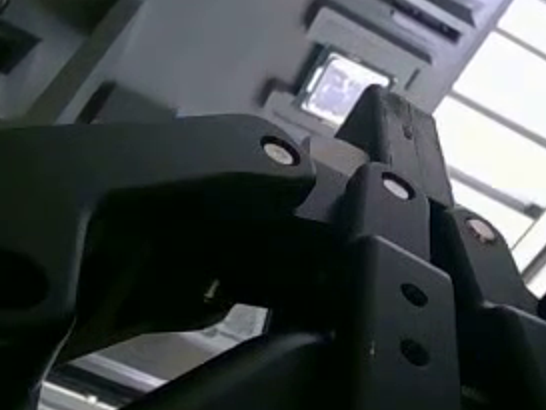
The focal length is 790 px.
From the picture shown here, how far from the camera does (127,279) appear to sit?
0.099 m

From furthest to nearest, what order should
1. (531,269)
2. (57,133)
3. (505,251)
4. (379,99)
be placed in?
(531,269) > (379,99) > (505,251) > (57,133)

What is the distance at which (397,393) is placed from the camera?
75 mm

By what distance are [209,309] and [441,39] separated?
27.0 cm

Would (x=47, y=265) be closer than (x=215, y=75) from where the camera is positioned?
Yes

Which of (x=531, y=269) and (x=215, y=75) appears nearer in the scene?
(x=215, y=75)

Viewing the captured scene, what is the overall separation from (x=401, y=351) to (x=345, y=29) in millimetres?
281

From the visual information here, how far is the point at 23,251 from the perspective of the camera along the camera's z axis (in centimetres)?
7.6

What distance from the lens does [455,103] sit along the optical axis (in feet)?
1.241

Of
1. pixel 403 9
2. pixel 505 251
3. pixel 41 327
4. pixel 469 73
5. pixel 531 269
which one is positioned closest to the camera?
pixel 41 327

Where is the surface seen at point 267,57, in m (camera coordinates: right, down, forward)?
(-0.002, -0.069, 0.367)

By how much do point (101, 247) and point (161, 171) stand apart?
0.011 meters

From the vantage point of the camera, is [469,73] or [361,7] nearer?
[361,7]

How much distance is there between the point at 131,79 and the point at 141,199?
0.299 meters

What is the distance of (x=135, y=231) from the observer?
0.096m

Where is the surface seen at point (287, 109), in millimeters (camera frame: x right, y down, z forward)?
(7, -45, 373)

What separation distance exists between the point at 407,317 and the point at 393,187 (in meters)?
0.036

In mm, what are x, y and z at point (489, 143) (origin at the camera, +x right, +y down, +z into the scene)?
(109, -31, 389)

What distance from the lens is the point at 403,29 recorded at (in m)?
0.348

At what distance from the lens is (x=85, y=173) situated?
9.0cm

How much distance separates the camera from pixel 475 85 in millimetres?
372

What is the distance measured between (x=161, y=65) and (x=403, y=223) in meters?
0.283

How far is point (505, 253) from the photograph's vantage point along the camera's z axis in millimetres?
120
